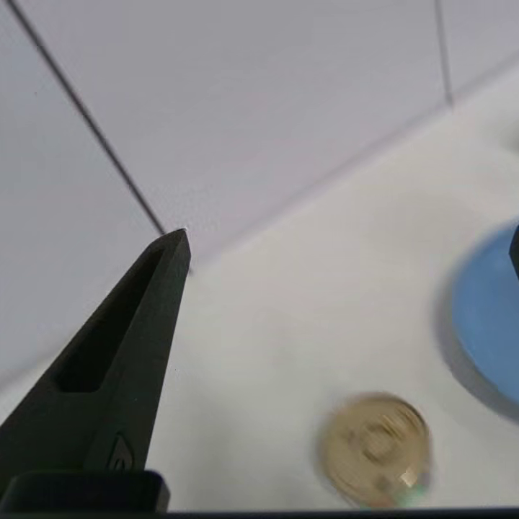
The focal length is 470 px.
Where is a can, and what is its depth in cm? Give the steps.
Position in the image: (375, 449)
Endpoints: (319, 450), (429, 450)
Span in pixels = 429 - 319 = 110 px
True span ~ 6.5 cm
Depth = focal length * true span / span in pixels = 470 * 6.5 / 110 = 27.8 cm
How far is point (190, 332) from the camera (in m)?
0.444
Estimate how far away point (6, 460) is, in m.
0.063
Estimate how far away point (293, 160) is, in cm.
52.7
